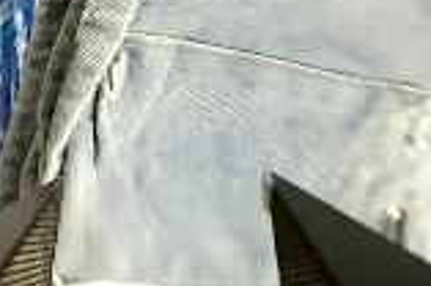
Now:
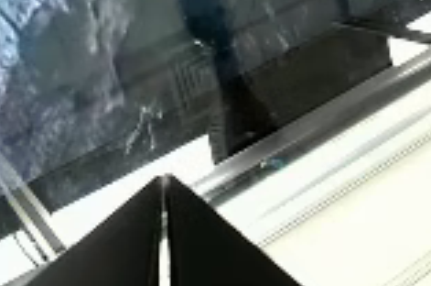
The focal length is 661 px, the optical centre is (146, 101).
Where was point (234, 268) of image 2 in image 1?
on the gripper
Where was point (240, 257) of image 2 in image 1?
on the gripper
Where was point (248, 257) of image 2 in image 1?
on the gripper
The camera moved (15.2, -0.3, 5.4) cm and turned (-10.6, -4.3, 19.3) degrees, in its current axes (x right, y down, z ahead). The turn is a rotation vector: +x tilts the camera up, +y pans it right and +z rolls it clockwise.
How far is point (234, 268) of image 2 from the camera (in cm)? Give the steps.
Match in image 1: it moves with the camera, so can't triangulate
Estimated depth ≈ 11.5 cm
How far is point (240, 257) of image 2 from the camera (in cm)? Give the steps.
Match in image 1: it moves with the camera, so can't triangulate
Estimated depth ≈ 12.0 cm
